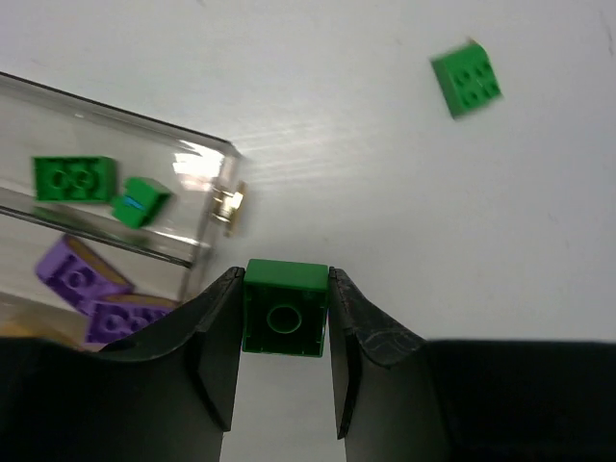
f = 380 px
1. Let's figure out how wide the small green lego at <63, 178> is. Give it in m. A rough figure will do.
~0.03m
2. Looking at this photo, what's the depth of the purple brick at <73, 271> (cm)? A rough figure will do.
~26cm
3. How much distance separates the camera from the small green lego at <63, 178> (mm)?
~261mm
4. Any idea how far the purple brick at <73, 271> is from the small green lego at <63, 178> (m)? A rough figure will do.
~0.07m
